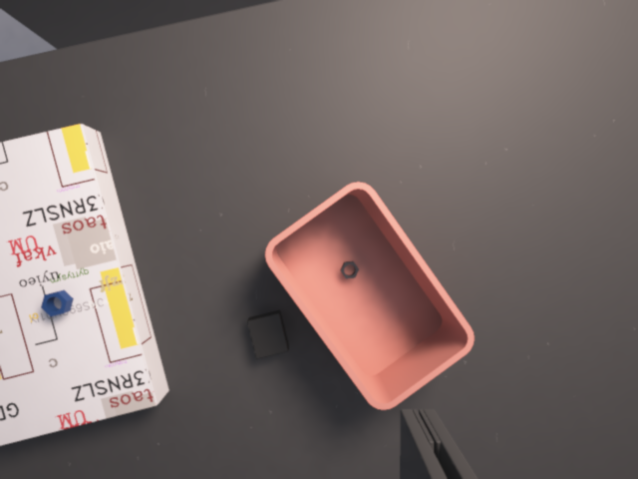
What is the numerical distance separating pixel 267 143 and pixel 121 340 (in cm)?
18.5

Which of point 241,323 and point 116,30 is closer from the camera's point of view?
point 241,323

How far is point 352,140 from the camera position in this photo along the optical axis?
313 millimetres

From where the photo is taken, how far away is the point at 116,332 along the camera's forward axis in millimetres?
285

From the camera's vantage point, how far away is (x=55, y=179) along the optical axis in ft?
0.916

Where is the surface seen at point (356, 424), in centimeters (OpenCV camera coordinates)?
(3.1, 15.3, 32.2)

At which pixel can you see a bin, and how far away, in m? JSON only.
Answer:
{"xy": [374, 304], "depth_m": 0.316}

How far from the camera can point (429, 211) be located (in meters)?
0.318

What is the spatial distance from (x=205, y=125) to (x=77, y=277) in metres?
0.148

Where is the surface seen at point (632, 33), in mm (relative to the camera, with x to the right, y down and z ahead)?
(257, -169, 320)

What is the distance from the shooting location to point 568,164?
0.321 metres

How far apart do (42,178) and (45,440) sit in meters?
0.208

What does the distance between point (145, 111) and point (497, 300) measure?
1.060ft

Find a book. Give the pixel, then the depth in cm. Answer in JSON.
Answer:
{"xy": [82, 259], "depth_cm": 28.2}

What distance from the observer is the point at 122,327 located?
285mm

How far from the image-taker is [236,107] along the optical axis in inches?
12.14

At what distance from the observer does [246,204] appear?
311 mm

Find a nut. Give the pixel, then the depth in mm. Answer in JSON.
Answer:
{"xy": [349, 275], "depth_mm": 307}
